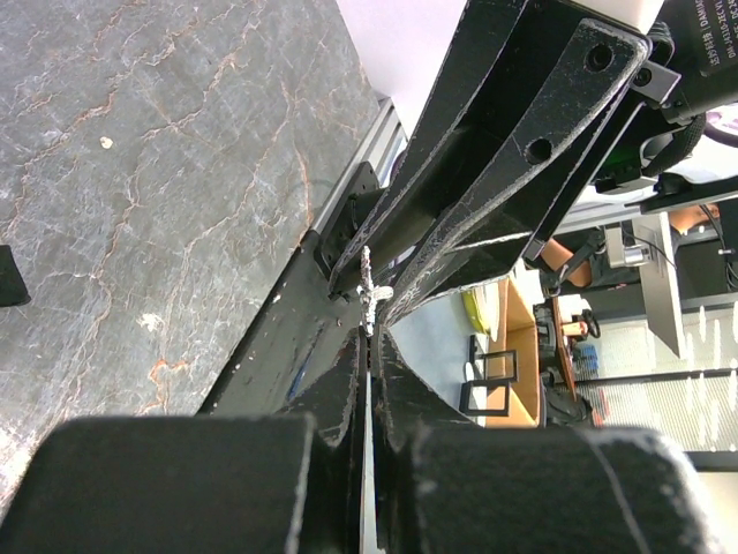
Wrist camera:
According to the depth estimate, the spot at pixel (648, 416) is 390.3 centimetres from the camera.
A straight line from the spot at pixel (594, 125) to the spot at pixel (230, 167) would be 27.3 centimetres long.
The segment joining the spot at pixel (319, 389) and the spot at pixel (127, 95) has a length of 26.5 centimetres.
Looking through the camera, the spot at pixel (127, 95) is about 27.3 centimetres away.
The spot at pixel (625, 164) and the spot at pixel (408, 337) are 38.6 centimetres apart.
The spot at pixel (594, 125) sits 14.9 centimetres from the camera.
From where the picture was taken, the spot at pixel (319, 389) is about 9.3 centimetres away.
